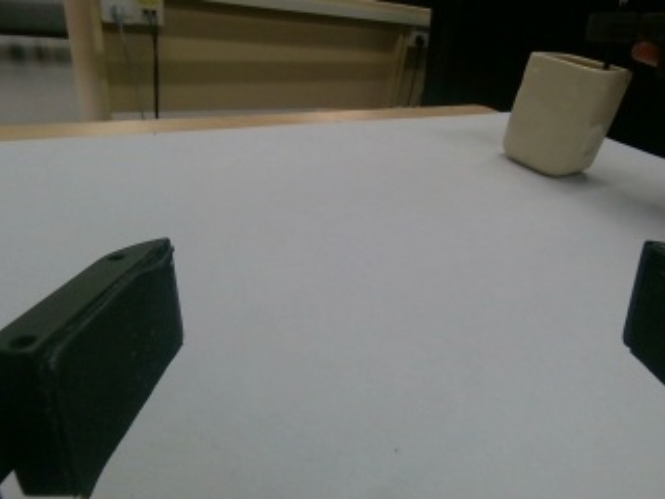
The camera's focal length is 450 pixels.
For this image, determine the depth of the point at (346, 375). Roughly is fine.
20 cm or so.
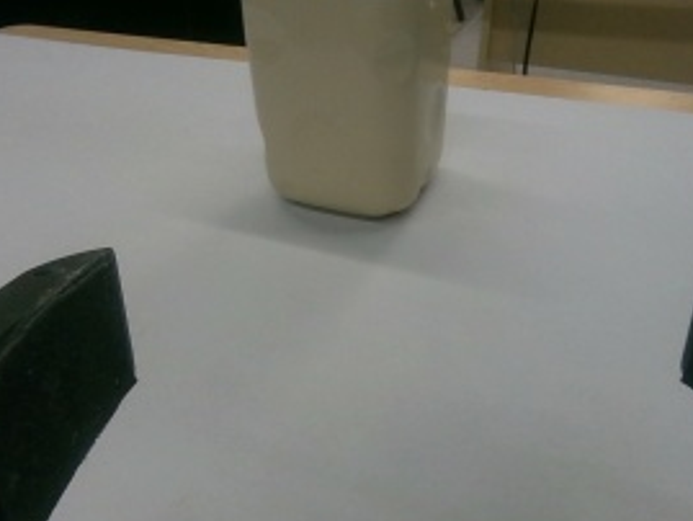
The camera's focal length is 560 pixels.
For this image, determine the depth of the point at (106, 212). Roughly is fine.
31 cm or so.
